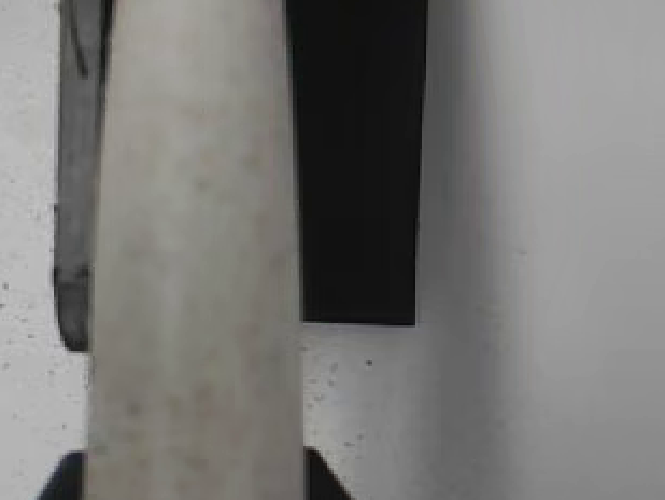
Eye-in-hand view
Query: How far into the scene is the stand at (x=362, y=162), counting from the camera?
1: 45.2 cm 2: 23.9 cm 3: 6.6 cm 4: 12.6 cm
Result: 2
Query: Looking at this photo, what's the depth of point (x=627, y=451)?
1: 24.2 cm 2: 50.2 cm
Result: 1
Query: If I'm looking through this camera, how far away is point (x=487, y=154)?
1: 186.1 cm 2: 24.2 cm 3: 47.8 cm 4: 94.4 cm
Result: 2
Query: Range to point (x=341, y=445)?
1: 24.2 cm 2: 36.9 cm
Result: 1
